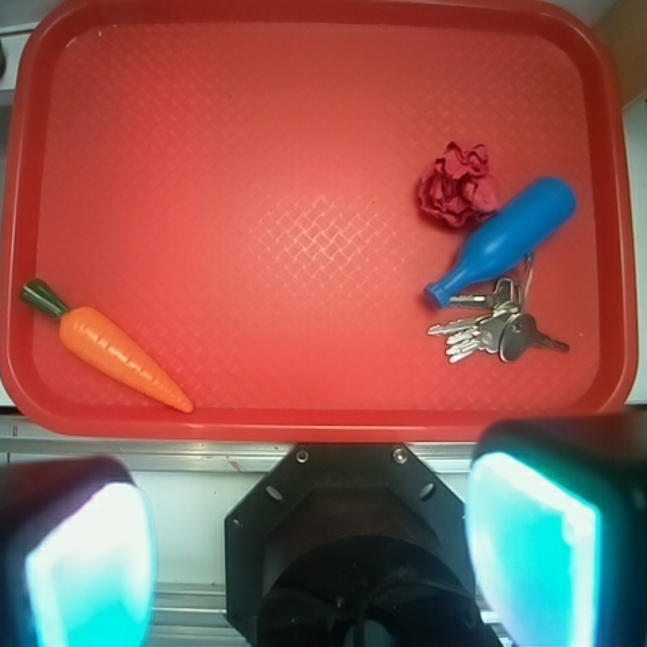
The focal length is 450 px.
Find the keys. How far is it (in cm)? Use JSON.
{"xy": [489, 332], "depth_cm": 29.1}
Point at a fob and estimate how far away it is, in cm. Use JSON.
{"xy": [516, 337], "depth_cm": 29.1}
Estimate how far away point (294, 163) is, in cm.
29.5
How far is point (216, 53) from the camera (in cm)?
29.7
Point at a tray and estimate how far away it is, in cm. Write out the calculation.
Position in the image: (283, 202)
Opposite edges: (3, 221), (628, 221)
Apparent size = 628 - 3 = 625 px
Actual size ≈ 41.0 cm
Depth = focal length × actual size / apparent size = 450 × 41.0 / 625 = 29.5 cm
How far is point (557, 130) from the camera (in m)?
0.302
